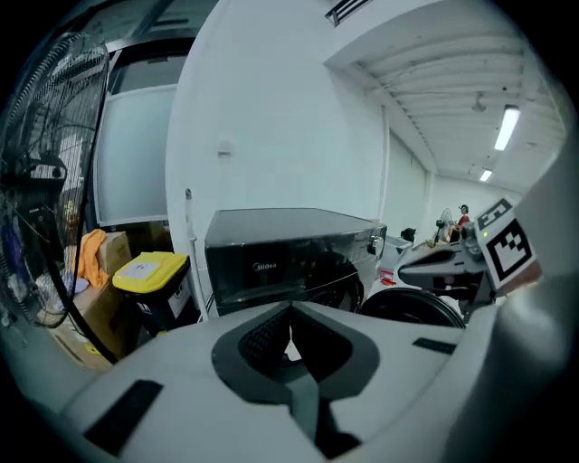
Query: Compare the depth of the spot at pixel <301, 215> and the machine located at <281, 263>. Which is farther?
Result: The spot at pixel <301, 215>.
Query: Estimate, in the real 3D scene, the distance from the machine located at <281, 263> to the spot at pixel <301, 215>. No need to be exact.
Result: 31 centimetres.
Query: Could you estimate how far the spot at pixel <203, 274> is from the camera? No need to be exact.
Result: 74 centimetres.
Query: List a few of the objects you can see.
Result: Microwave, fan, lidded bin, cardboard boxes, gripper
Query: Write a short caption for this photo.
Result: Gripper facing a microwave in a workspace
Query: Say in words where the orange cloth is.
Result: The orange cloth is on the cardboard boxes, beside the bin with the yellow lid.
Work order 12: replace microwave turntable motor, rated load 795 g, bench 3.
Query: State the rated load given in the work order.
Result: The rated load is 795 g.
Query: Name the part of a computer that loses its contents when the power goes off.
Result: RAM
